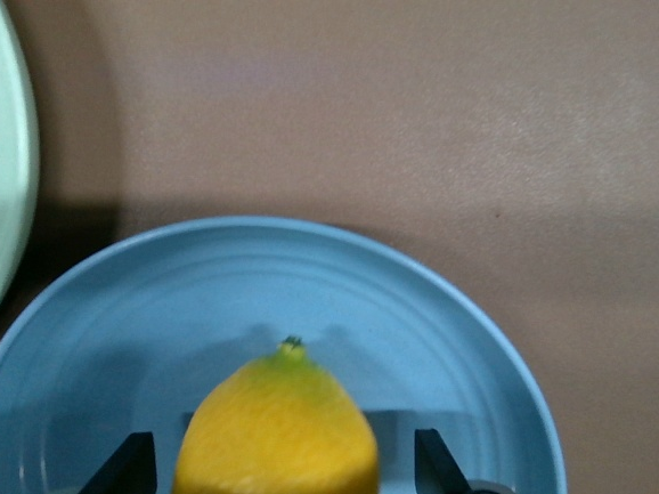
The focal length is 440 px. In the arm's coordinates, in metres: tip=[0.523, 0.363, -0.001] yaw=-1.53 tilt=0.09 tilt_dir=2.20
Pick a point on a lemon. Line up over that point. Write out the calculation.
Lemon: pixel (278, 464)
Going straight down, the gripper lands at: (287, 429)
Gap right in the picture ≈ 0.005 m (measured parallel to the ground, though from here the point appears left of the landing spot)
Gap up in the picture ≈ 0.022 m (measured parallel to the ground, though from here the point appears below the landing spot)
Picture right, in the arm's axes = (cos(yaw), sin(yaw)) = (cos(-1.53), sin(-1.53)) = (0.041, -0.999)
Picture up, in the arm's axes = (-sin(yaw), cos(yaw)) = (0.999, 0.041)
Move = gap right * picture right + gap up * picture up = 0.005 * (0.041, -0.999) + 0.022 * (0.999, 0.041) = (0.022, -0.004) m
New position = tip + move = (0.523, 0.363) + (0.022, -0.004) = (0.545, 0.359) m
Distance to move = sqrt(0.022^2 + (-0.004)^2) = 0.022 m
Lined up to begin with (within 0.02 m)? 0.022 >= 0.02, so no
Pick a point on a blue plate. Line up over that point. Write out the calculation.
Blue plate: pixel (119, 350)
Going straight down, the gripper lands at: (287, 429)
Gap right in the picture ≈ -0.060 m
Gap up in the picture ≈ 0.033 m
Picture right, in the arm's axes = (cos(yaw), sin(yaw)) = (cos(-1.53), sin(-1.53)) = (0.041, -0.999)
Picture up, in the arm's axes = (-sin(yaw), cos(yaw)) = (0.999, 0.041)
Move = gap right * picture right + gap up * picture up = -0.060 * (0.041, -0.999) + 0.033 * (0.999, 0.041) = (0.031, 0.061) m
New position = tip + move = (0.523, 0.363) + (0.031, 0.061) = (0.554, 0.424) m
Distance to move = sqrt(0.031^2 + 0.061^2) = 0.068 m
Lined up to begin with (within 0.02 m)? 0.068 >= 0.02, so no
